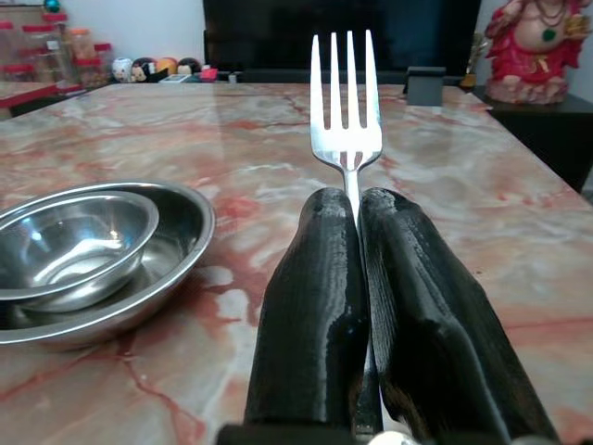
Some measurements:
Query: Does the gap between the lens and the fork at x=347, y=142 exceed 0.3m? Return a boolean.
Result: false
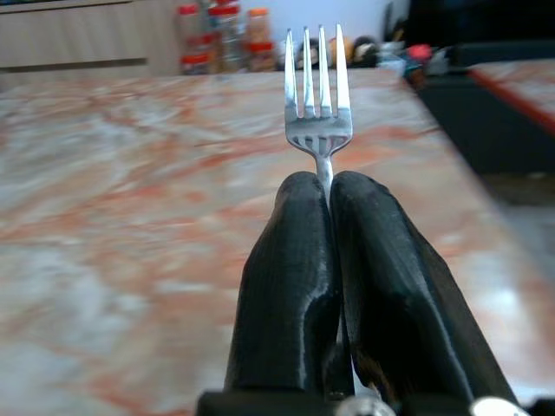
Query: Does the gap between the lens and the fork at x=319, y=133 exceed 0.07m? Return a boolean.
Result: true
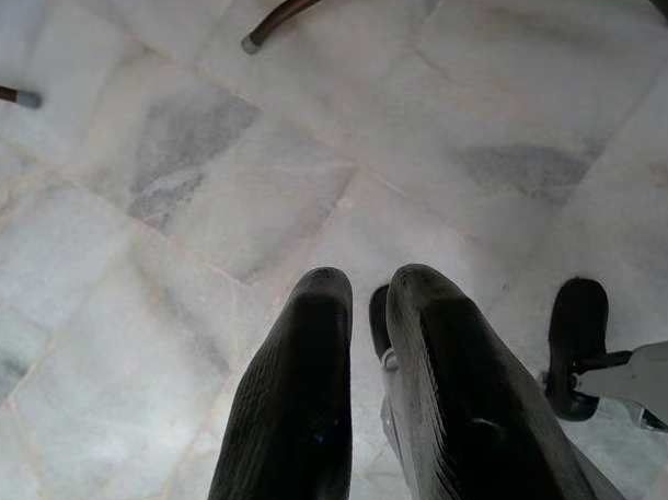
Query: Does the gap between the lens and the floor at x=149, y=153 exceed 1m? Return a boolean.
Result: false
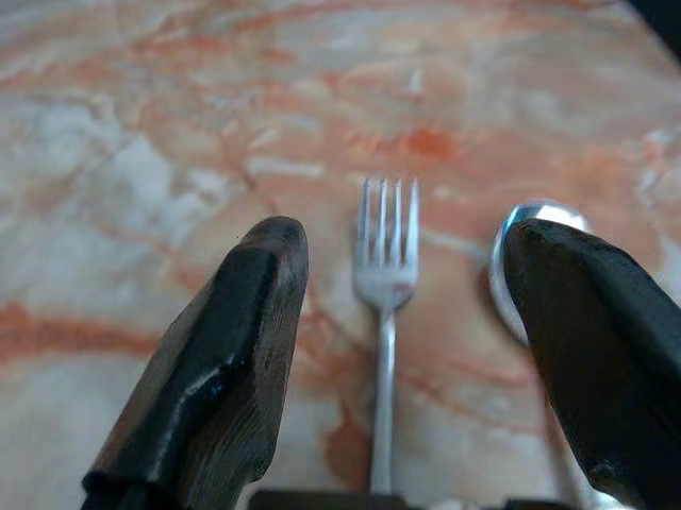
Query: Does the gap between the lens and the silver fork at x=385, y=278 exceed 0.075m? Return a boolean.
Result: true
